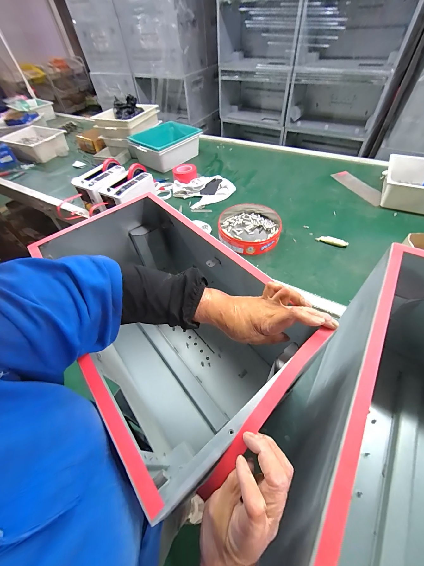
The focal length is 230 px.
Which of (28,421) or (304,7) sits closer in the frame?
(28,421)

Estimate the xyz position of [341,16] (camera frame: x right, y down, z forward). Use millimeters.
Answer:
(664, -1367, 1163)

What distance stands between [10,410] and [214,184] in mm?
1133

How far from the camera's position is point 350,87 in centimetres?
135.6

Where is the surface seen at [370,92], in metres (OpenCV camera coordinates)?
(0.936, -1.124, 1.335)

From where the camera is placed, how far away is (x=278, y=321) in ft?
1.014

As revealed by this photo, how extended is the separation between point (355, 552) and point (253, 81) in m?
2.131

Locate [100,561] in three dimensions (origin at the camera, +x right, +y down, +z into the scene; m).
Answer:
(-0.095, 0.237, 0.193)

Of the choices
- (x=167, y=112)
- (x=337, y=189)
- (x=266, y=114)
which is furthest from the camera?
(x=167, y=112)

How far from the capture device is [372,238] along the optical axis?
859 millimetres

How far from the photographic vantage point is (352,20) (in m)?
1.168

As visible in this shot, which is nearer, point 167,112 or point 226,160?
point 226,160

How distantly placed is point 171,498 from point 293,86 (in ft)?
6.181

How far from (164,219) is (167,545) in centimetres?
81.3

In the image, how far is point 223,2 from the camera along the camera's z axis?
1.335 meters

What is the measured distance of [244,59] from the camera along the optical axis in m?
1.542

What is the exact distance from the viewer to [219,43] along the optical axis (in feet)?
5.049

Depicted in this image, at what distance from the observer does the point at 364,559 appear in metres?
0.378

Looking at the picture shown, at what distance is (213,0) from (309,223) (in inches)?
62.76

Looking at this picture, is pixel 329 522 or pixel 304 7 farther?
pixel 304 7

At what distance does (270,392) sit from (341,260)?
70.6 centimetres

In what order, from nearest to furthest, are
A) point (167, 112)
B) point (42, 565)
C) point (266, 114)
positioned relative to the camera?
point (42, 565), point (266, 114), point (167, 112)

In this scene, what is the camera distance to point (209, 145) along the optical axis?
1453 millimetres
